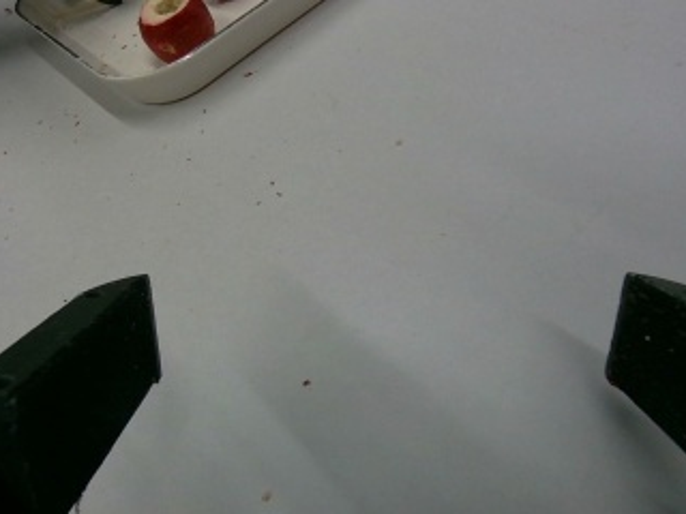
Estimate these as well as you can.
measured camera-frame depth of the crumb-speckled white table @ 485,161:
0.14 m
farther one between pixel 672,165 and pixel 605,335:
Pixel 672,165
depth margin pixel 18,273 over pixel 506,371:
0.05 m
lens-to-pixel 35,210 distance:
0.17 m
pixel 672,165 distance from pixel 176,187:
0.15 m
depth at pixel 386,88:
0.17 m
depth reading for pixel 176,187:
0.16 m
